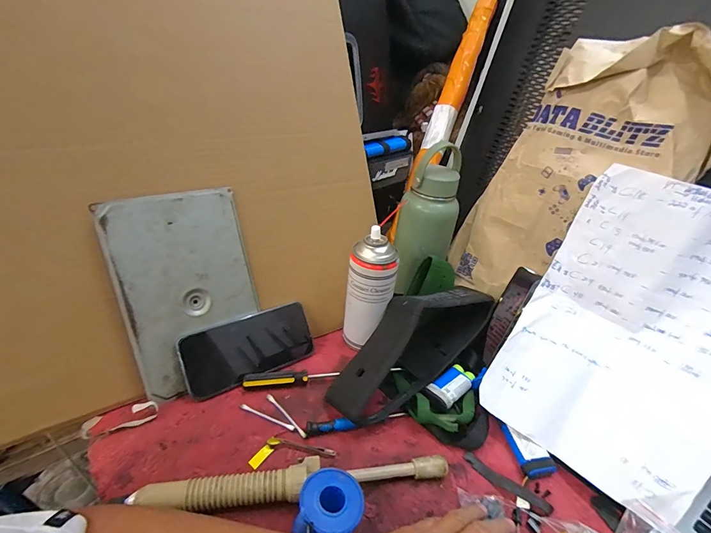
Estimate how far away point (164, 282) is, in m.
0.44
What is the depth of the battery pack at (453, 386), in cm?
46.6
